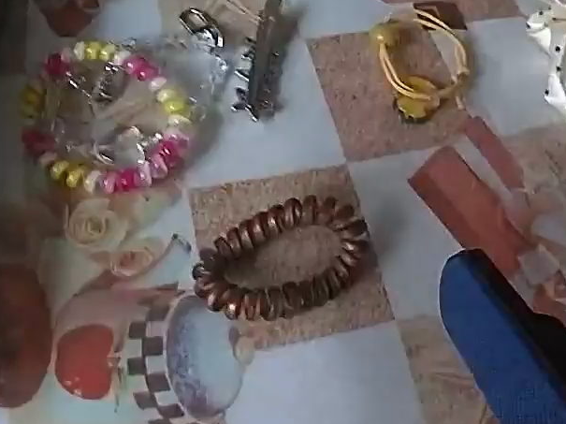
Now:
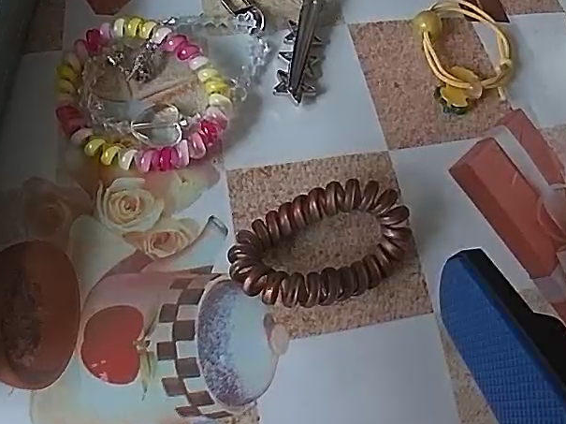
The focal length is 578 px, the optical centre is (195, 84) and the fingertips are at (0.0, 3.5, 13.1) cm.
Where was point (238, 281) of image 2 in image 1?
[201, 297]
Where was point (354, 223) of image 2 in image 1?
[312, 236]
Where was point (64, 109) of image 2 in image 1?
[29, 133]
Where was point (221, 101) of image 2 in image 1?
[181, 121]
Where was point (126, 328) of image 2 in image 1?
[97, 345]
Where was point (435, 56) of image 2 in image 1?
[392, 68]
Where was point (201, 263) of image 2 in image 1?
[166, 280]
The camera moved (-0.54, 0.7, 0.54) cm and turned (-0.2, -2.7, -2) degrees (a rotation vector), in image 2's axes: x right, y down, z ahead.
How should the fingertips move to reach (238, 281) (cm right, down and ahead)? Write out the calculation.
Match in image 1: (201, 297)
Lens distortion: too large to triangulate
Depth by eye ~ 17.7 cm
Right of the camera ~ 1.4 cm
Down from the camera ~ 6.3 cm
Offset = (right, down, depth) - fingertips = (1.4, 6.3, 17.7) - (0.0, 3.5, 13.1) = (1.4, 2.8, 4.6) cm
Between the fingers? no
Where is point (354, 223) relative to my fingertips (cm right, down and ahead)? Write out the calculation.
Match in image 1: (312, 236)
Lens distortion: too large to triangulate
Depth by eye ~ 19.5 cm
Right of the camera ~ 5.6 cm
Down from the camera ~ 4.9 cm
Offset = (right, down, depth) - fingertips = (5.6, 4.9, 19.5) - (0.0, 3.5, 13.1) = (5.6, 1.4, 6.4) cm
Between the fingers? no
